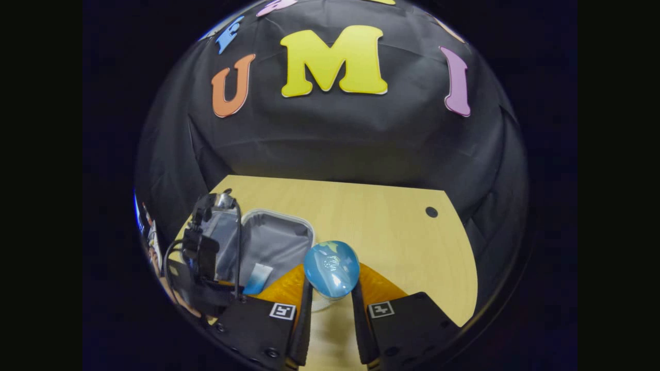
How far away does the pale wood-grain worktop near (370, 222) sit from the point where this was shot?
About 0.466 m.

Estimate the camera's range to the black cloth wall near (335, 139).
About 0.578 m.

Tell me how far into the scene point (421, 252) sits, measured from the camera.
About 0.370 m.

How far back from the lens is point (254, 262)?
About 0.350 m.

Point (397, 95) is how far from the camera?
About 0.413 m.

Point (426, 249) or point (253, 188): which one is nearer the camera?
Point (426, 249).

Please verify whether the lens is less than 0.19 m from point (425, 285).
No.

